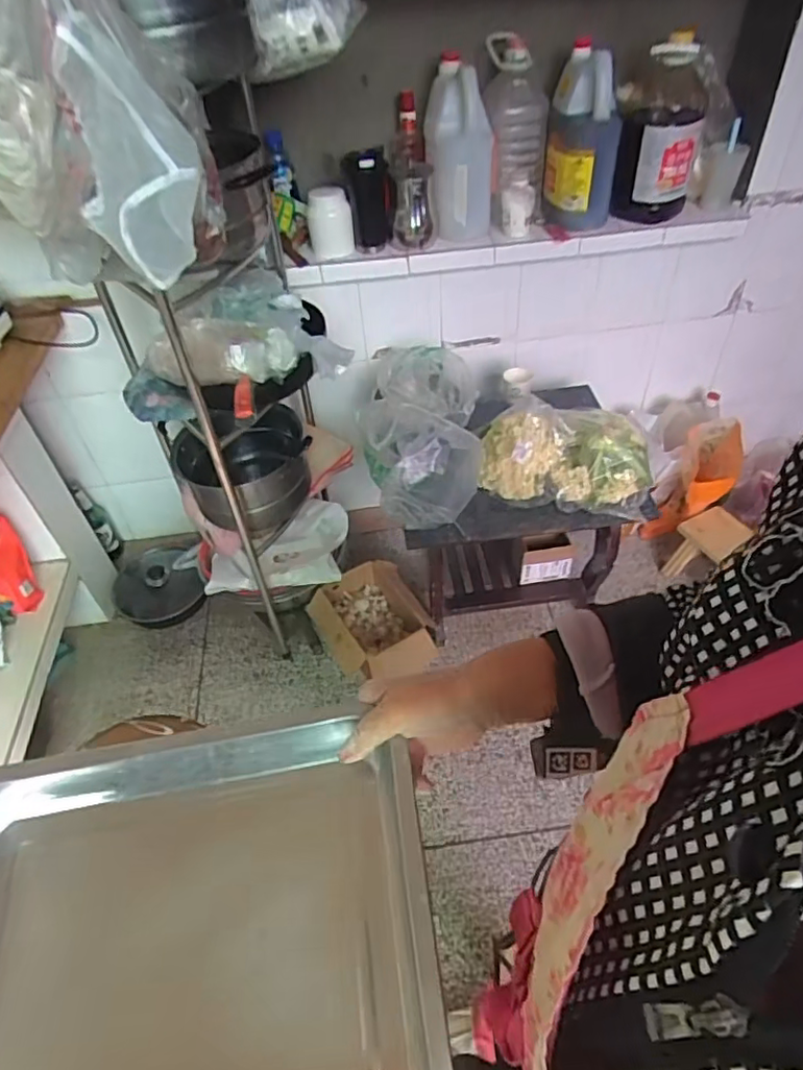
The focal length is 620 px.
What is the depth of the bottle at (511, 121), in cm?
130.9
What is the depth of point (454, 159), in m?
1.250
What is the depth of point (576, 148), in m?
1.208
